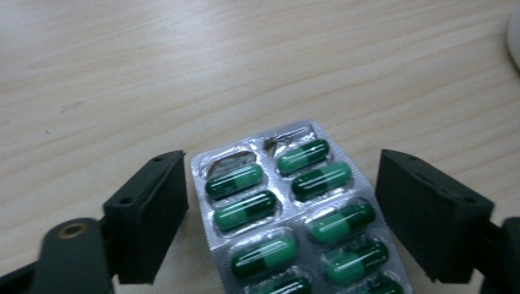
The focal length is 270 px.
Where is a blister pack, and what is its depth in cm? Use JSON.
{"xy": [298, 235], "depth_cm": 8.8}
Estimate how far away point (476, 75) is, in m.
0.135
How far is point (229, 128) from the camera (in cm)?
12.4
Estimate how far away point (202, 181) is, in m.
0.085
